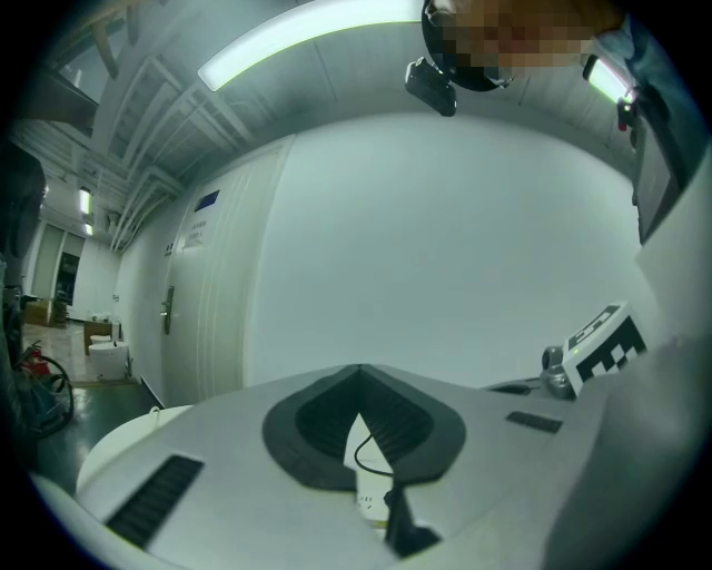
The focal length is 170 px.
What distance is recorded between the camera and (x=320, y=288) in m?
0.542

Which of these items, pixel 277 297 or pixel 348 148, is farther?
pixel 348 148

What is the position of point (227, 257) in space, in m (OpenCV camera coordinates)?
(-0.629, -0.125, 0.691)

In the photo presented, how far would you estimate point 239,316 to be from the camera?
23.86 inches

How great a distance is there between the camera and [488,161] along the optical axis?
1.605ft

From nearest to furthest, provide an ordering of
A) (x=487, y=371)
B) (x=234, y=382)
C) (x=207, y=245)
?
(x=487, y=371), (x=234, y=382), (x=207, y=245)

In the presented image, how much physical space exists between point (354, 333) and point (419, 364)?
209 millimetres

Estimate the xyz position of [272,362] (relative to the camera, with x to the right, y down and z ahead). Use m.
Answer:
(-0.308, 0.284, 0.535)

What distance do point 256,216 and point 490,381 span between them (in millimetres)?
1093

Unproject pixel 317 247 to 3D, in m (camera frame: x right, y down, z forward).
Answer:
(-0.141, -0.126, 0.575)

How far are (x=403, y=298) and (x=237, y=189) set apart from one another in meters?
1.076

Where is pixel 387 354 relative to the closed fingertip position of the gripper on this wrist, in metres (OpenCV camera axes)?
(0.078, 0.149, 0.344)

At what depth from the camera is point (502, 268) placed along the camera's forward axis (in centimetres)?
42.0

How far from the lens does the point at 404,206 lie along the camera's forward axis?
1.738 ft

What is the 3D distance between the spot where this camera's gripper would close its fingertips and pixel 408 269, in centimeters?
41.5

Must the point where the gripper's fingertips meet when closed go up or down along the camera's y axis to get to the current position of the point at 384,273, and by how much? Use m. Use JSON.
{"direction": "up", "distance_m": 0.084}

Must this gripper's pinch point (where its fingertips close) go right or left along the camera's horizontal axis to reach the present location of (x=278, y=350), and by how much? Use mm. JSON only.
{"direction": "left", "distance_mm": 285}

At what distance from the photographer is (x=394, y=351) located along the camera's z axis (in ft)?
1.483

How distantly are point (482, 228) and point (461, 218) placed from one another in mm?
77

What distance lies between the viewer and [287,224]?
632mm

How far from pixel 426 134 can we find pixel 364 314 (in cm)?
82.5

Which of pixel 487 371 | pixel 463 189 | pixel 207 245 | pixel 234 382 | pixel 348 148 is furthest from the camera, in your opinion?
pixel 207 245

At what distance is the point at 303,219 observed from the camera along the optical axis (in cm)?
61.6

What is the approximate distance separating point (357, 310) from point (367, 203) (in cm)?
37.4

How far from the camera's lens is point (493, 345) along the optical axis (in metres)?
0.388

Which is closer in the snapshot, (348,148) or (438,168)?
(438,168)

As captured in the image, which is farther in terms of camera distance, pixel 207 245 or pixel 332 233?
pixel 207 245
